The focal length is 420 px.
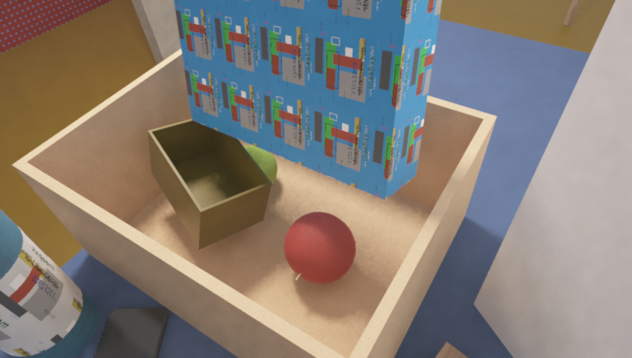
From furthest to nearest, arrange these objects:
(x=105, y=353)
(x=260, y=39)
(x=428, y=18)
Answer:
(x=105, y=353) → (x=260, y=39) → (x=428, y=18)

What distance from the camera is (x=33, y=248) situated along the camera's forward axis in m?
0.40

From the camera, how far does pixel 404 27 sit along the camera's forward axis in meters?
0.30

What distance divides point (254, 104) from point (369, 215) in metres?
0.23

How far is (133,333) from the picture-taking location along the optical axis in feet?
1.56

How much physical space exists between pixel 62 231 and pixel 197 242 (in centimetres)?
155.3

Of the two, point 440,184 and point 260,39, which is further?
point 440,184

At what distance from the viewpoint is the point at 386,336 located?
1.086 feet

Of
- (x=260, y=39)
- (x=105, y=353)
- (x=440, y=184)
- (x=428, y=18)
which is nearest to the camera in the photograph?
(x=428, y=18)

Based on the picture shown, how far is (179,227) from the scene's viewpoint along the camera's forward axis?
0.58 meters

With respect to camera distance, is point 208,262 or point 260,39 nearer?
point 260,39

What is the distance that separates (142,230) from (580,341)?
0.51 metres

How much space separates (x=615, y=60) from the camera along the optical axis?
0.23 metres

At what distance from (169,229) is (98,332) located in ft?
0.49

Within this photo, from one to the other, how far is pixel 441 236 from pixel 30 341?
41.5 cm

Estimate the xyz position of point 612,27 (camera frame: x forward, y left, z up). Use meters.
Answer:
(0.227, -0.158, 0.081)

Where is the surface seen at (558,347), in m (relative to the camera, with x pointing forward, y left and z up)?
(0.364, -0.208, -0.145)

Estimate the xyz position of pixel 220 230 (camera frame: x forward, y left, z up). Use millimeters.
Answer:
(499, 113, -61)

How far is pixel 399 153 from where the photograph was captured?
0.36 meters

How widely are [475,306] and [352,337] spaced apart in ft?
0.47

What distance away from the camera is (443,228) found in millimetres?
392

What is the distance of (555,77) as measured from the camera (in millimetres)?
747
